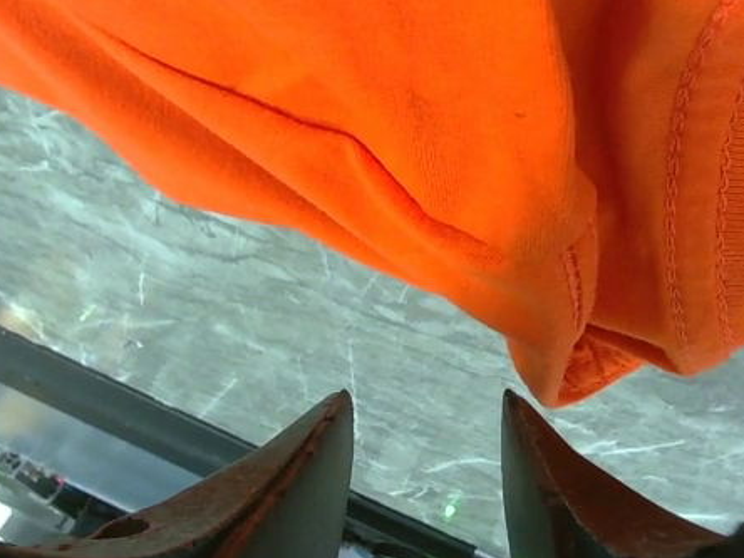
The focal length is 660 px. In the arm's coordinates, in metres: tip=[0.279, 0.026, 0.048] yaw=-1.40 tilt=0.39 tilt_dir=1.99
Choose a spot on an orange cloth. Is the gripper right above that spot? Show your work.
Orange cloth: at (592, 134)
Going straight down, the gripper lands at: (482, 287)
Error right in the image ≈ 0.021 m
Error up in the image ≈ 0.062 m
Image right, in the arm's axes = (cos(yaw), sin(yaw)) = (cos(-1.40), sin(-1.40)) = (0.170, -0.985)
Image up, in the arm's axes = (-sin(yaw), cos(yaw)) = (0.985, 0.170)
Move = error right × image right + error up × image up = 0.021 × (0.170, -0.985) + 0.062 × (0.985, 0.170) = (0.065, -0.010) m
Target = tip + move = (0.279, 0.026) + (0.065, -0.010) = (0.344, 0.016) m
Distance to move = √(0.065² + (-0.010)²) = 0.066 m
Lined up (within 0.02 m)? 0.066 ≥ 0.02, so no
